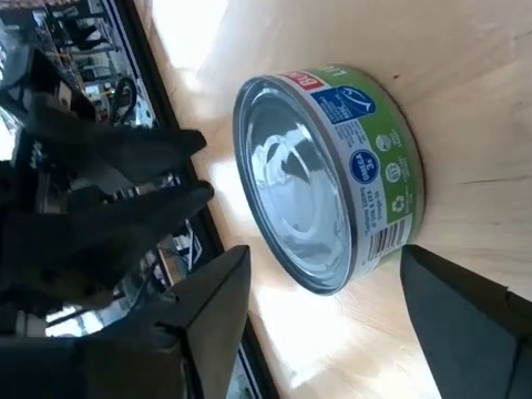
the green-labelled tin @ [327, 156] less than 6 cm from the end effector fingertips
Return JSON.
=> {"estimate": true}
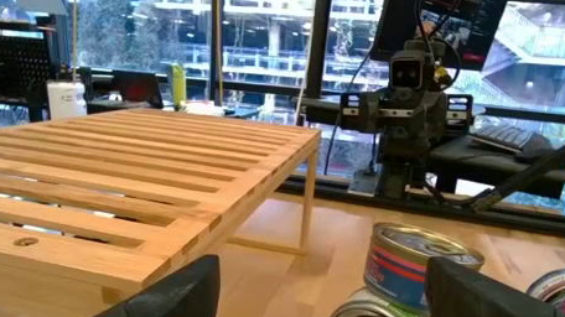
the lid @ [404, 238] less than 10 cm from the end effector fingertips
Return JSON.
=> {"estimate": false}
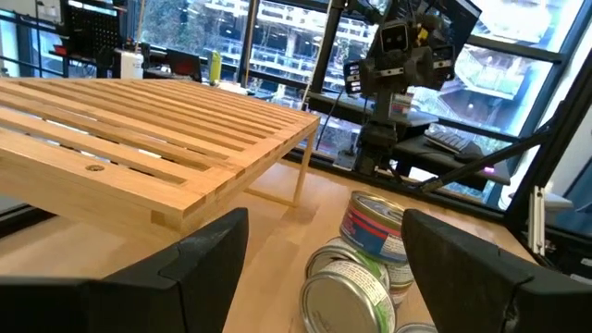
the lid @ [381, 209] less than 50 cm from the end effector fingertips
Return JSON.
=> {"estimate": true}
